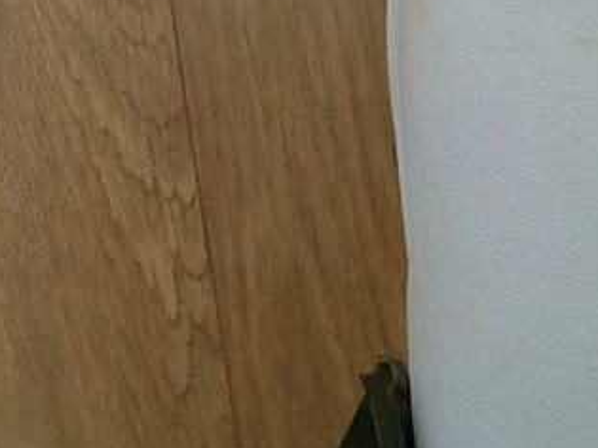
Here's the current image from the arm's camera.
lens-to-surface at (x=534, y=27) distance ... 7 centimetres
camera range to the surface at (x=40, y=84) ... 19 centimetres
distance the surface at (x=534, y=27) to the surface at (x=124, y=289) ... 13 centimetres
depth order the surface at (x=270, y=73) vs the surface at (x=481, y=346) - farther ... the surface at (x=270, y=73)
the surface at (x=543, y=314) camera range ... 6 centimetres
